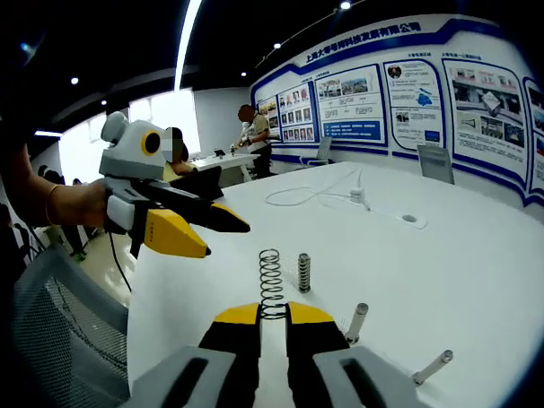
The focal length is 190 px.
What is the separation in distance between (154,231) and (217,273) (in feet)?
0.69

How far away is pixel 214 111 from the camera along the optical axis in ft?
13.56

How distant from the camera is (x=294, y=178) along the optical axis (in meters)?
0.85

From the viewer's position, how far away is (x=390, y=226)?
361 mm

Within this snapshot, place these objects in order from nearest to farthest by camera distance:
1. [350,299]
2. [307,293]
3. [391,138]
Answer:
[350,299]
[307,293]
[391,138]

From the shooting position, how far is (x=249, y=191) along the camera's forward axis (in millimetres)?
744

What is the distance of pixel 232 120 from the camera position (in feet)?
14.41

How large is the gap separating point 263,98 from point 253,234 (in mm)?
4429

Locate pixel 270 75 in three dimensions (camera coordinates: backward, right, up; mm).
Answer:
(-3448, -40, 2818)

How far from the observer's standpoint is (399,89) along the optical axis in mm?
1452

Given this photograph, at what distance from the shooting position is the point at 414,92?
131.7cm

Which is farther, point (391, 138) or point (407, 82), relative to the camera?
point (391, 138)

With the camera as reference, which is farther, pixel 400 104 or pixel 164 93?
pixel 164 93

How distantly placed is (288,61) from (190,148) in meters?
2.90

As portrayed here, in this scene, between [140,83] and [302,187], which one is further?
[140,83]

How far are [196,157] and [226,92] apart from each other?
72.77 inches

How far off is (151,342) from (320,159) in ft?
9.48

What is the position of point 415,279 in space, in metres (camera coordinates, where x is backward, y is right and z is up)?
(-0.206, 0.215, -0.110)

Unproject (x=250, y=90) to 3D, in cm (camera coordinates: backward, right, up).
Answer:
(-440.0, -57.2, 307.3)

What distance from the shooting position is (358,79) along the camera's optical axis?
6.133ft

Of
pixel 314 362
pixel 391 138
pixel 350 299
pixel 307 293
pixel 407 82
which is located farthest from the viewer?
pixel 391 138

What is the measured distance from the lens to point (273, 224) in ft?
1.46

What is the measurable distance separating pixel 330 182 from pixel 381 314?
0.62m
